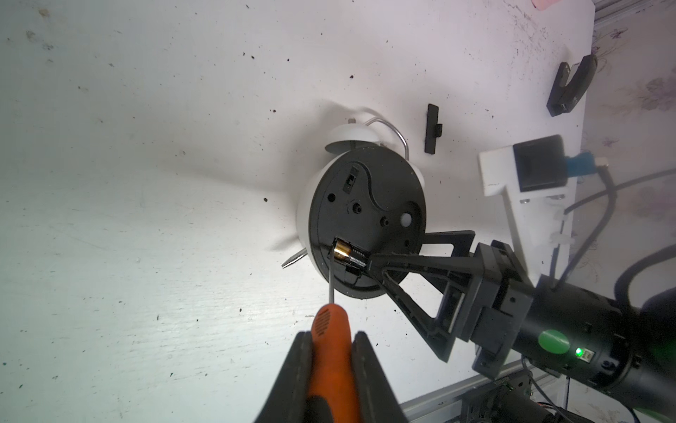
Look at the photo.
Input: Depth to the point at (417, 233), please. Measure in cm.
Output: 22.1 cm.
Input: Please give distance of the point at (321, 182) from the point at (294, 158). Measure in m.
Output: 0.052 m.
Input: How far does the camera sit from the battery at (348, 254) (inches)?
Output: 7.3 in.
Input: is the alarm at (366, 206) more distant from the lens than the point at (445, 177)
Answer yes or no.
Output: No.
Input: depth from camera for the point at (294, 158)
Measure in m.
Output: 0.214 m.
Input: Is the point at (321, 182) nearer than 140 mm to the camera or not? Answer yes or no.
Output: No.
